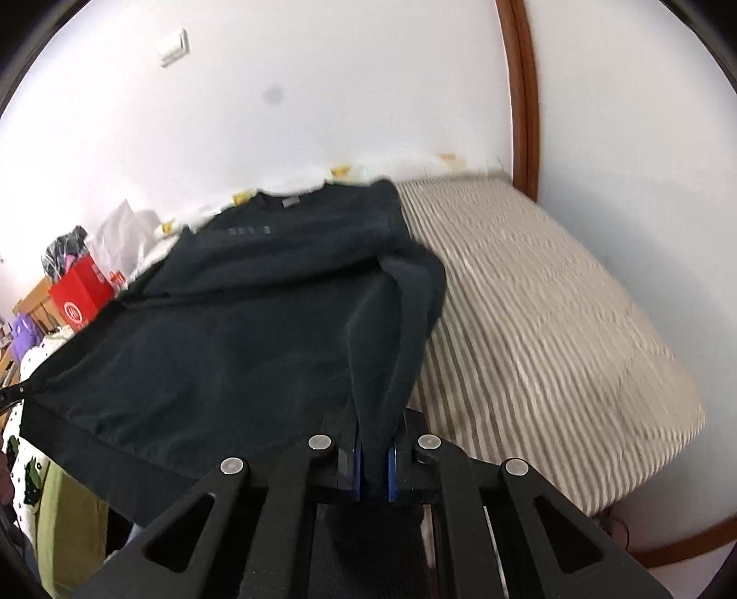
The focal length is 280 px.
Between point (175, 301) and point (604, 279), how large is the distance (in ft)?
1.927

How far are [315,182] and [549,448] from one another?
658mm

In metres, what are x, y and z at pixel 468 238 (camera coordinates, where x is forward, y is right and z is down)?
(0.380, 0.133, -0.104)

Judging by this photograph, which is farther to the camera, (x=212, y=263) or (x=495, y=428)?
(x=212, y=263)

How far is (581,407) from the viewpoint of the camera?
181 mm

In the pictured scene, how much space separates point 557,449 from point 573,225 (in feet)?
1.707

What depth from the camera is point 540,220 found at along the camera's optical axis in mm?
399

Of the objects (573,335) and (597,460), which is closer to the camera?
(597,460)

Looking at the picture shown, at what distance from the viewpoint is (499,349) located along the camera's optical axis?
0.779 ft

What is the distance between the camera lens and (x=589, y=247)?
446 mm

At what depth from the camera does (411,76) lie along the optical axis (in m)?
0.466

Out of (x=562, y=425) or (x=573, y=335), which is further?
(x=573, y=335)

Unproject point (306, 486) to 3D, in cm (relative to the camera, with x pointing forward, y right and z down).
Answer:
(6.4, -1.8, 4.6)

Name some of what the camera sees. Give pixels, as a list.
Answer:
- folded-in sleeve (406, 314)

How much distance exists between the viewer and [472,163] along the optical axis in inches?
23.26

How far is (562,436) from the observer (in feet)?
0.547

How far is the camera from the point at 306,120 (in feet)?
1.722

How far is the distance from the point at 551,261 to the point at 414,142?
440 millimetres
